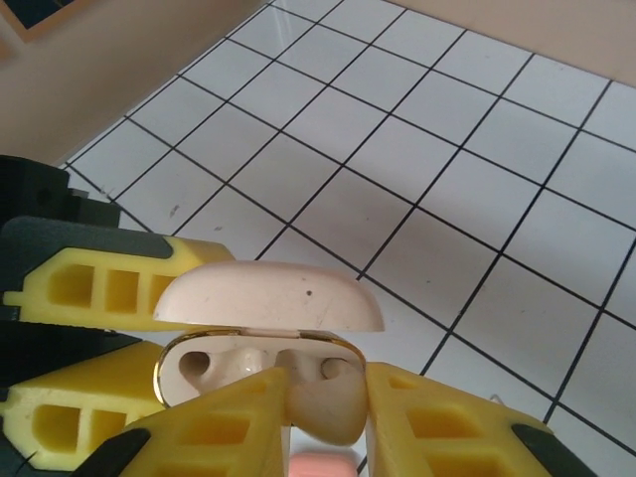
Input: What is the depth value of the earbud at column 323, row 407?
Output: Roughly 0.082 meters.
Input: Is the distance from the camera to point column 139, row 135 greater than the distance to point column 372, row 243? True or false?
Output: True.
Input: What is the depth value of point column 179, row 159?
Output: Roughly 0.498 meters.
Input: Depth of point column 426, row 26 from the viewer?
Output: Roughly 0.575 meters.
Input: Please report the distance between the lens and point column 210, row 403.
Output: Roughly 0.072 meters.
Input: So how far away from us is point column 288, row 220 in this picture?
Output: Roughly 0.439 meters.
